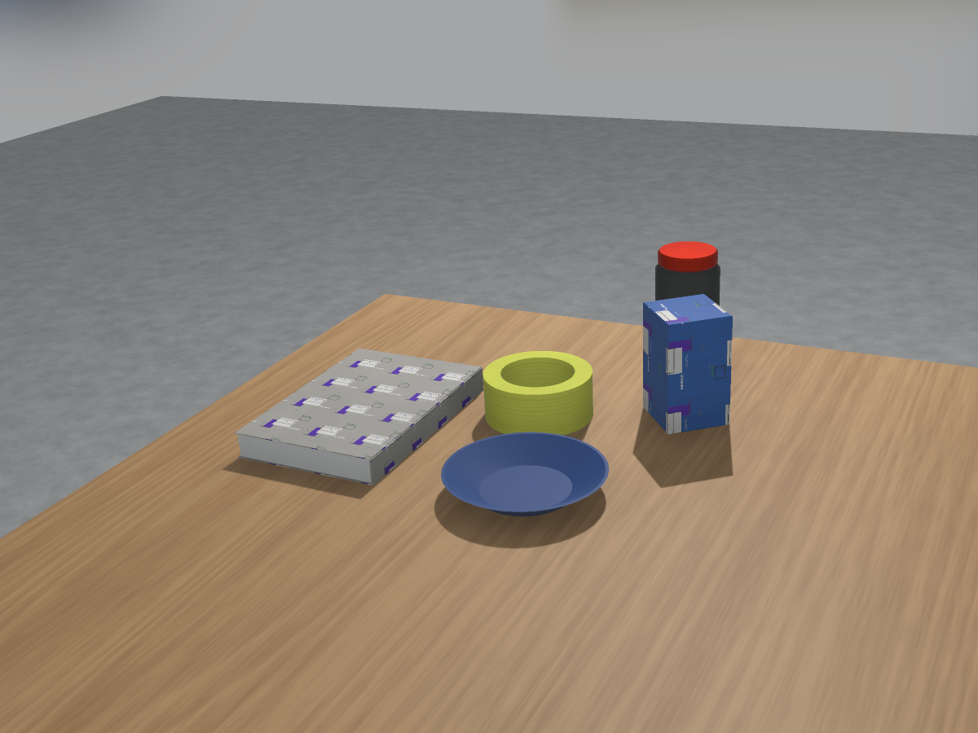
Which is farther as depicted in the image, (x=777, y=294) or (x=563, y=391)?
(x=777, y=294)

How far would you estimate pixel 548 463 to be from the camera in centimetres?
114.8

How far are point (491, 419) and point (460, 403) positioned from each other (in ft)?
0.187

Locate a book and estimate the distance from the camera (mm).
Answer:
[361, 415], 1215 mm

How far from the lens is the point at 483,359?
1403 mm

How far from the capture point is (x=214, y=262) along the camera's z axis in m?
4.168

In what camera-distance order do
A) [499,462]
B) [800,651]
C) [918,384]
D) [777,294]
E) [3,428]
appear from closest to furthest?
[800,651] < [499,462] < [918,384] < [3,428] < [777,294]

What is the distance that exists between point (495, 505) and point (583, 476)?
89mm

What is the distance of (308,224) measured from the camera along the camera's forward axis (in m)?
4.540

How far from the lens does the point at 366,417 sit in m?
1.211

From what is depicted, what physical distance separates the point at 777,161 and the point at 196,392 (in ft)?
9.374

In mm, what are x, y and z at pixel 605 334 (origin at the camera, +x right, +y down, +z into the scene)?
(139, -38, 1455)

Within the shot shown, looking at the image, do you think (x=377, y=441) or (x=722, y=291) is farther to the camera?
(x=722, y=291)

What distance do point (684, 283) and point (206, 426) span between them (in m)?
0.520

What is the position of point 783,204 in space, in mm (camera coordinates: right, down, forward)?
(1077, -591, 4457)

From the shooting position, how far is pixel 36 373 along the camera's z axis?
333.5cm

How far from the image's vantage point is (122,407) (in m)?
3.096

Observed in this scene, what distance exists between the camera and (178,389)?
3182mm
